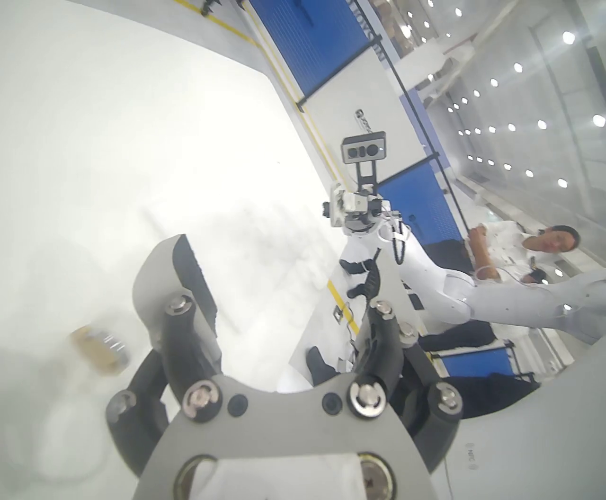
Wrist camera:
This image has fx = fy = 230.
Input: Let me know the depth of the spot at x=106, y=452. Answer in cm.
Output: approximately 16.4 cm
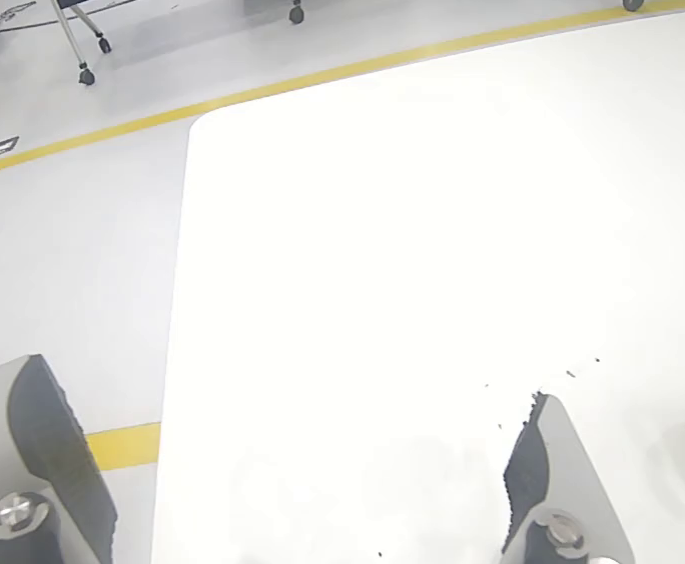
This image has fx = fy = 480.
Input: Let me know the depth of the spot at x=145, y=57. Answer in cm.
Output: approximately 257.0 cm
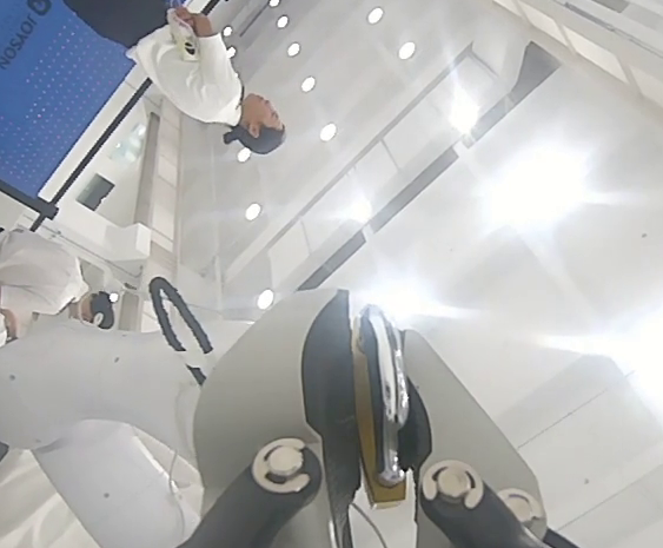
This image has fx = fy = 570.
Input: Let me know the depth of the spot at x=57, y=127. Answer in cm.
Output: approximately 301.2 cm
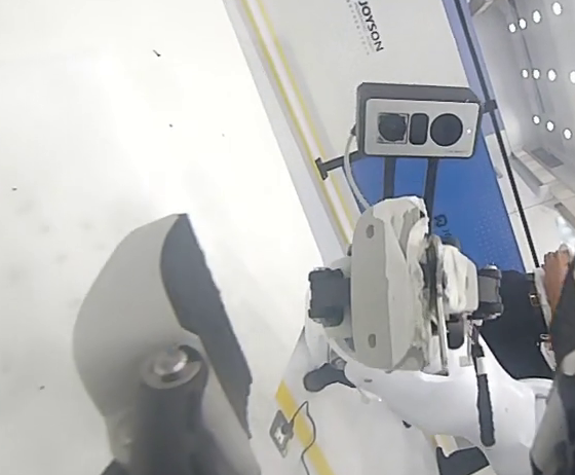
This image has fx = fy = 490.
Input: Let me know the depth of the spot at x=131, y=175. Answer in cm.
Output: approximately 37.6 cm
